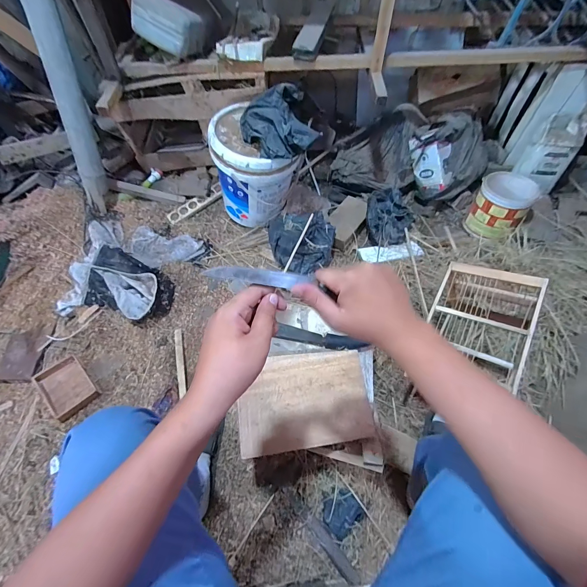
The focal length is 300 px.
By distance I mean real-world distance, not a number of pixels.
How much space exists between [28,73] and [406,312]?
2.102 m

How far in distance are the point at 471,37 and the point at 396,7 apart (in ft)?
1.134

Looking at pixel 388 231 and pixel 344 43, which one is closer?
pixel 388 231

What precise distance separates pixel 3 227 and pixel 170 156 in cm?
64.4

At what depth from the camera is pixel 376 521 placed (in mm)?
681

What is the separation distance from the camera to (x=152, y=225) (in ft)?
3.913

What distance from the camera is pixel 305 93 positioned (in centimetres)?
148.4

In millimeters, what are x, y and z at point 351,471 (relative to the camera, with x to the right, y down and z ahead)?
(137, 422, 718)

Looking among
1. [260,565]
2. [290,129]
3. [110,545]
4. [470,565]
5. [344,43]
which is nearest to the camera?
[110,545]

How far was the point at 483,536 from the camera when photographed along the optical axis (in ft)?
0.999

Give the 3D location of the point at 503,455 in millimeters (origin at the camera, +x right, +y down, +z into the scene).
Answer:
(192, 148, 277)

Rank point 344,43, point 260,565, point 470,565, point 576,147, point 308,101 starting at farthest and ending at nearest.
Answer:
1. point 308,101
2. point 344,43
3. point 576,147
4. point 260,565
5. point 470,565

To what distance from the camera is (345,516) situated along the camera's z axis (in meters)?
0.683

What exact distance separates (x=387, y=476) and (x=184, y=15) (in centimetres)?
139.0

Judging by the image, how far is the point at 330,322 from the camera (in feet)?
1.121

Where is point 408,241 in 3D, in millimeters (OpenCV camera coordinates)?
(409, -184, 1078)

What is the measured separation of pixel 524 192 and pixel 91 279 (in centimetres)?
150.2

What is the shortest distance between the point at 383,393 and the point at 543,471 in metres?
0.631

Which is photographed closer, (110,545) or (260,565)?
(110,545)

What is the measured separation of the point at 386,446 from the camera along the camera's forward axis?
79.6 cm

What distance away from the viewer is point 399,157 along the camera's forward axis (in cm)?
124.5

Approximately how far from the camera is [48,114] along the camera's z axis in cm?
142.5

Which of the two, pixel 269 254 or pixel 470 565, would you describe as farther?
pixel 269 254
